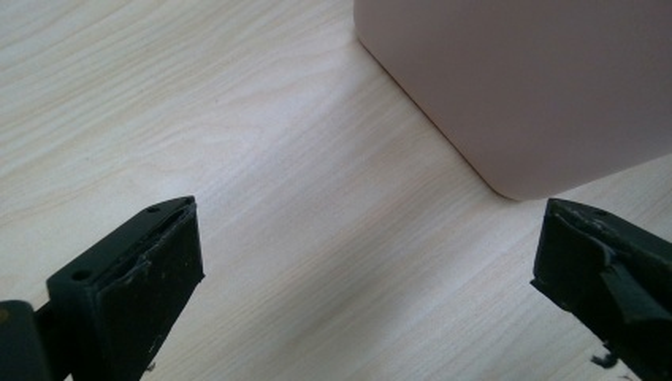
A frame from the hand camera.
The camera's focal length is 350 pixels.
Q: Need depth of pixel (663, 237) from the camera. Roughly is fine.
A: 175 mm
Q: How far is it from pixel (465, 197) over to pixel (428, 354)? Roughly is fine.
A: 79 mm
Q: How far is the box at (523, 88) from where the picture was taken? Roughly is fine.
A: 119 mm
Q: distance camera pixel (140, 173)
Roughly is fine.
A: 181 mm
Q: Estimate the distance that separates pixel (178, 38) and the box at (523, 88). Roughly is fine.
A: 188 mm
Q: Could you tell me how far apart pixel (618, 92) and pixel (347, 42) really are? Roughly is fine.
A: 144 mm
